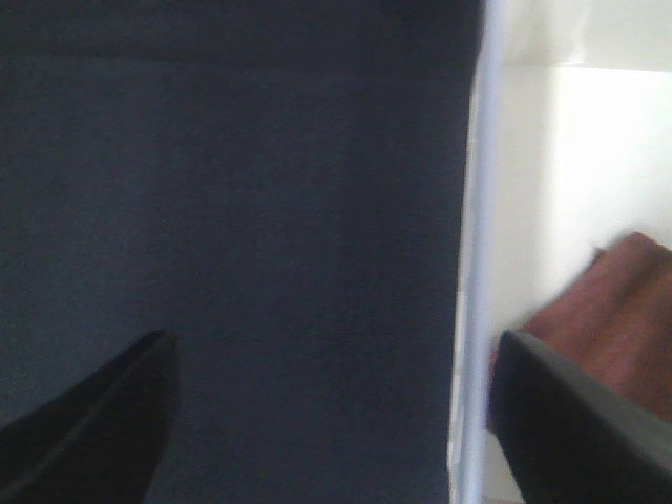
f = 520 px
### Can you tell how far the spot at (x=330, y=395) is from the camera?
approximately 15.6 inches

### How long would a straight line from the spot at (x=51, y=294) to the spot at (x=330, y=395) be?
approximately 9.6 inches

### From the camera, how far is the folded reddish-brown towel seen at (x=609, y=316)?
approximately 14.6 inches

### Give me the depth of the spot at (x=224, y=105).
approximately 17.0 inches

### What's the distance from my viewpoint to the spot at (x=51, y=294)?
approximately 17.2 inches

